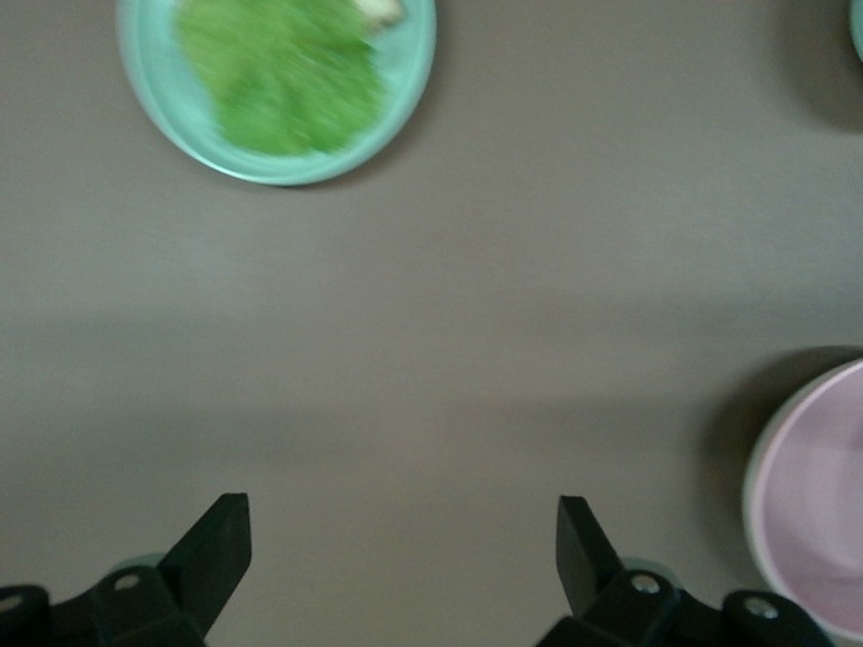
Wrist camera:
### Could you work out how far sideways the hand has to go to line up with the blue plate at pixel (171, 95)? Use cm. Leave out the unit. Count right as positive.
-16.8

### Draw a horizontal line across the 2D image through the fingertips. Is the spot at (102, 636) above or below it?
below

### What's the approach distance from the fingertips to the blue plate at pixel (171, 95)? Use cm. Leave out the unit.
20.3

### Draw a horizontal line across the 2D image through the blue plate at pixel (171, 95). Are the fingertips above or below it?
below

